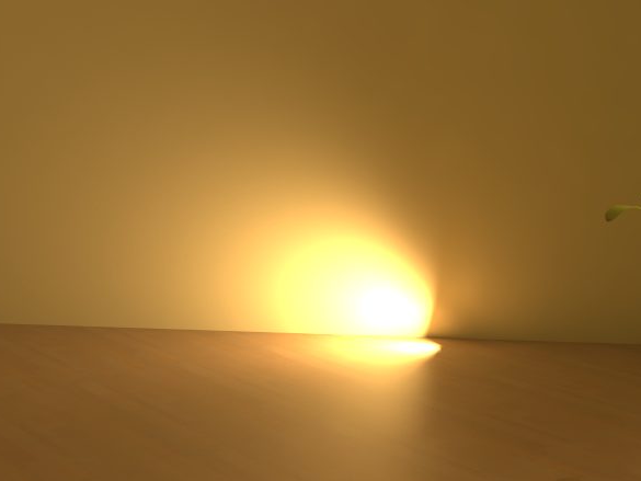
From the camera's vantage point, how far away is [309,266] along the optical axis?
3951 mm

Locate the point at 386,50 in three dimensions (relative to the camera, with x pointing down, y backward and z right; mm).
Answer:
(-729, -3799, 254)

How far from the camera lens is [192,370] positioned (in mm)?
3435

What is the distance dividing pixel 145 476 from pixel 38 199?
1838 mm

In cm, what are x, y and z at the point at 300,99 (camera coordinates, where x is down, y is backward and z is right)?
(-55, -385, -8)

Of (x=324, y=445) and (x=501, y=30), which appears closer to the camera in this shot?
(x=324, y=445)

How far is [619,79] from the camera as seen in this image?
375 cm

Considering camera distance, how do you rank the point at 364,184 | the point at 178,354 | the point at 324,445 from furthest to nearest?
the point at 364,184 > the point at 178,354 > the point at 324,445

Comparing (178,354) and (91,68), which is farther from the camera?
(91,68)

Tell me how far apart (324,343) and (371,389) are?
0.62 meters

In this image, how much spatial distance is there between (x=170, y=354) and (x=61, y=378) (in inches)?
18.1

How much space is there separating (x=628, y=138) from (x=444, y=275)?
2.89ft

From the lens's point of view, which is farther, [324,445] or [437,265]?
[437,265]

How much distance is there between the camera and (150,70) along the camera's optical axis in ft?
12.7

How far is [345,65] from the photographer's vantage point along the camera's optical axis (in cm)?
382

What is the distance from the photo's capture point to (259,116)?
3.88 meters

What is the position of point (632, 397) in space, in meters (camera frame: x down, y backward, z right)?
(0.52, -3.20, 1.04)

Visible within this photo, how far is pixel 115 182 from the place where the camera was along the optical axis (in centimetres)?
396

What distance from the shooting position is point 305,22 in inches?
150

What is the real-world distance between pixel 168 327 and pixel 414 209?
1.13 metres

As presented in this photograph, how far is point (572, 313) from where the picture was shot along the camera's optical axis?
12.8 feet

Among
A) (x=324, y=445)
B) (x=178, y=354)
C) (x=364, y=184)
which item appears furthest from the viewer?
(x=364, y=184)

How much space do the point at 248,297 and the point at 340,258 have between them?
415 millimetres
